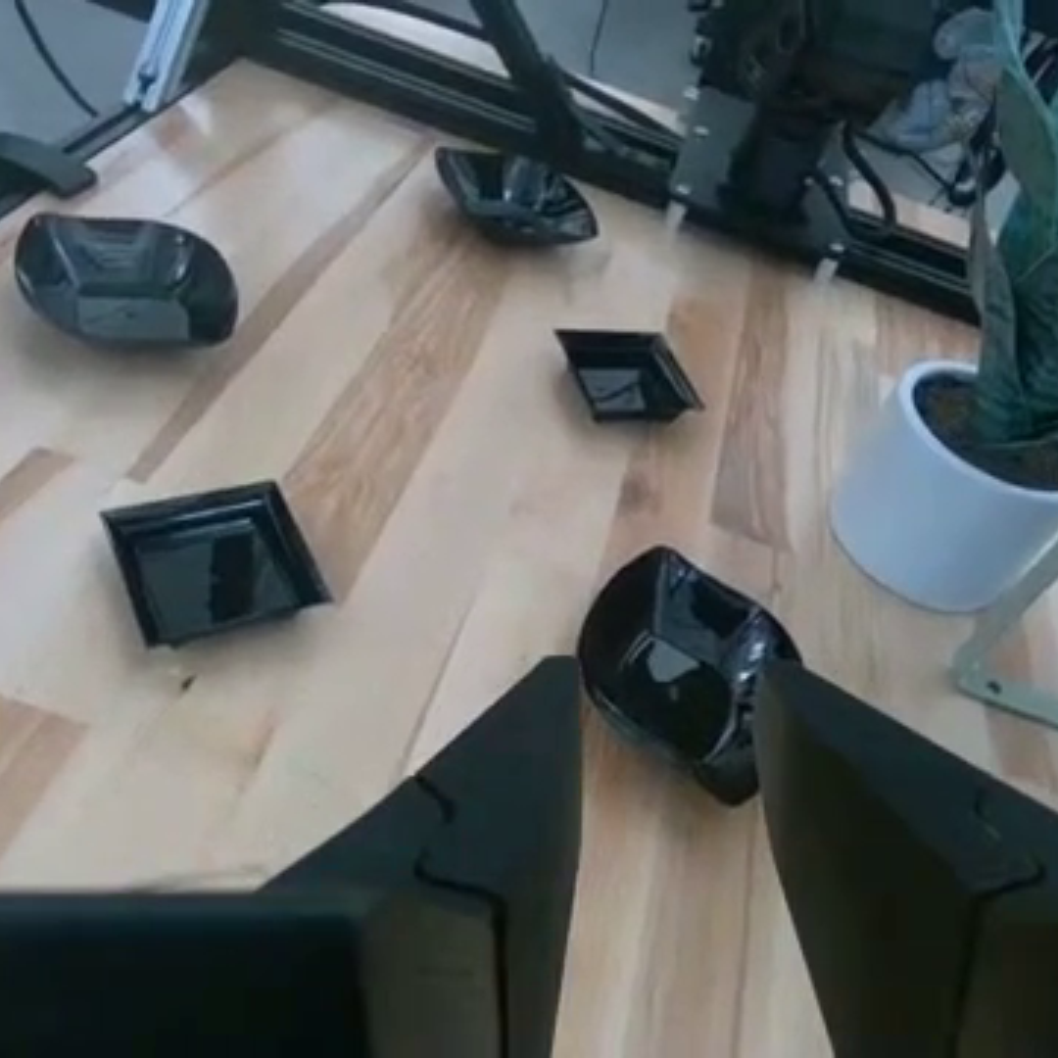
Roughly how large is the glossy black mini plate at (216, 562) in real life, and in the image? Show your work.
Real span ≈ 6.2 cm
Edges: (124, 582), (303, 537)
Span in pixels = √((303 − 124)² + (582 − 537)²) = 185 px
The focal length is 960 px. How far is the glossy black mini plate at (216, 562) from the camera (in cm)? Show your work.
Depth = focal length × real span ÷ span in pixels = 960 × 6.2 ÷ 185 = 32.2 cm
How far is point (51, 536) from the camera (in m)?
0.338
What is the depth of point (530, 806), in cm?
7.0
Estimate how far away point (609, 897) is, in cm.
30.3
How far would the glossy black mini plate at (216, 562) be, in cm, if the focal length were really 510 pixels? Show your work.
Depth = focal length × real span ÷ span in pixels = 510 × 6.2 ÷ 185 = 17.1 cm
